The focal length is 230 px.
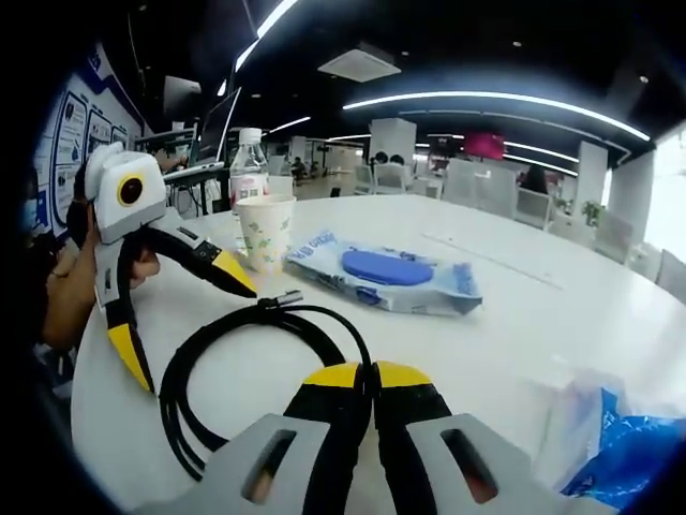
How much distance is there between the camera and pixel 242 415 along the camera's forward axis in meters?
0.10

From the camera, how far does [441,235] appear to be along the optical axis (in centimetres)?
46.0

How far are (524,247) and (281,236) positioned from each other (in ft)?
1.71

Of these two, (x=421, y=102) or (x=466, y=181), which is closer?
(x=466, y=181)

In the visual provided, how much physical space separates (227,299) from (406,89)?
15.067 ft

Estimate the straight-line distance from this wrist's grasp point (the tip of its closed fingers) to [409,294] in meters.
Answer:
0.09

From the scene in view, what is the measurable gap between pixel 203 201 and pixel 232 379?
162.9 cm

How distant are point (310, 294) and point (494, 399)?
19.3cm

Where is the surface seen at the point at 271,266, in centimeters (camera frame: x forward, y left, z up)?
(25.3, 11.0, -0.6)

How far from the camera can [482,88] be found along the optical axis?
8.496 ft

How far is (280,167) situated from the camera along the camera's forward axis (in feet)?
7.91

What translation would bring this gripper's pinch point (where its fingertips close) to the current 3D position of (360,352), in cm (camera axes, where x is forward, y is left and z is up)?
(2.6, 1.4, -0.9)

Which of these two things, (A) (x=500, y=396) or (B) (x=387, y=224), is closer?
(A) (x=500, y=396)

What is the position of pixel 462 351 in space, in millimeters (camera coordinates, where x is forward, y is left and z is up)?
(163, -79, -73)

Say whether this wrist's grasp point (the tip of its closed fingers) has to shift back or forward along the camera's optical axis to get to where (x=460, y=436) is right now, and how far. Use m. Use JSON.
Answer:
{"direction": "back", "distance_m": 0.079}

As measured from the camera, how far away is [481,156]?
2673 millimetres

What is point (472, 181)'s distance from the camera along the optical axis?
124.4 centimetres

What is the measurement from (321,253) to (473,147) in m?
3.34

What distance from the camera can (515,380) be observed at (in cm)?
12.9

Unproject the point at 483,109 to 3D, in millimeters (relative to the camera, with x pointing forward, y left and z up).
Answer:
(3498, -2473, 3149)

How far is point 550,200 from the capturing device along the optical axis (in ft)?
5.99

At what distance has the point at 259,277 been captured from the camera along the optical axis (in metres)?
0.25

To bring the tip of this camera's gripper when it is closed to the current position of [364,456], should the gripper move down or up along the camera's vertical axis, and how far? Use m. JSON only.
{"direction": "down", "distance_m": 0.046}

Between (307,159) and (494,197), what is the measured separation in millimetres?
4625

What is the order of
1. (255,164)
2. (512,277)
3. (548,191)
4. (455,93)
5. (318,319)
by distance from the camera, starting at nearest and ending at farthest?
(318,319) → (255,164) → (512,277) → (548,191) → (455,93)

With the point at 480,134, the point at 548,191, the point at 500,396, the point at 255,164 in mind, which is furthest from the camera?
the point at 480,134

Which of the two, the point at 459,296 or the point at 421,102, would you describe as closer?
the point at 459,296
